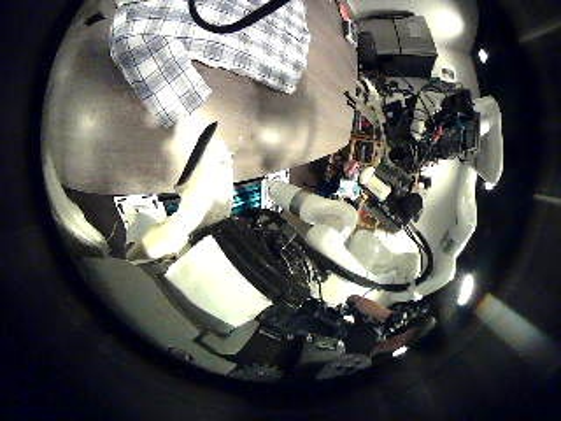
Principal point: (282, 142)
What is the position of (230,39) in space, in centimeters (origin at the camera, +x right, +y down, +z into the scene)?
(-10.1, -20.0, 20.6)

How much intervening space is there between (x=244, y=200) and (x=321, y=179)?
2169 millimetres

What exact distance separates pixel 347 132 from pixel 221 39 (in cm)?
80.8

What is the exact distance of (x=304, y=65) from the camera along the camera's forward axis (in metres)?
0.387

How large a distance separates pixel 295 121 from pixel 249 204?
0.332 metres

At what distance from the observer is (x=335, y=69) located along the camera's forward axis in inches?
22.40

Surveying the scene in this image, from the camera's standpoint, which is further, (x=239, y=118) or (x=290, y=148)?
(x=290, y=148)

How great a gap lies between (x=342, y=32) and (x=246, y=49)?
2.435 feet

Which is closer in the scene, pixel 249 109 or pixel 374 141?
pixel 249 109

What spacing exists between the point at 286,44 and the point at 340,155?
2.424 m

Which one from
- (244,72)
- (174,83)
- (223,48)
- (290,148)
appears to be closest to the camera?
(174,83)

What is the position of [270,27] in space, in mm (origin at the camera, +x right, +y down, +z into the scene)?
(-31, -300, 276)

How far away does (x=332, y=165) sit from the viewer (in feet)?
7.641

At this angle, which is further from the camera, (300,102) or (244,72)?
(300,102)

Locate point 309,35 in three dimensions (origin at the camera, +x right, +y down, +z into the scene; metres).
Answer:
(0.091, -0.359, 0.368)

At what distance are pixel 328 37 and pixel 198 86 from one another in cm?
61.2

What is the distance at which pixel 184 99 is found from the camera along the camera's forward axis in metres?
0.185

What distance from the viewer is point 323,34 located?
46.4 cm

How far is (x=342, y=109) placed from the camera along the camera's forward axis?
2.223 feet

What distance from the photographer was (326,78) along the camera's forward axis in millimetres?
518

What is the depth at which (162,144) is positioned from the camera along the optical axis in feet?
0.595

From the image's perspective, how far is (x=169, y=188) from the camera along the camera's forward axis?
195 mm

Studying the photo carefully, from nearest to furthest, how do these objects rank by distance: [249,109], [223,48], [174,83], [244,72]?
[174,83], [223,48], [244,72], [249,109]
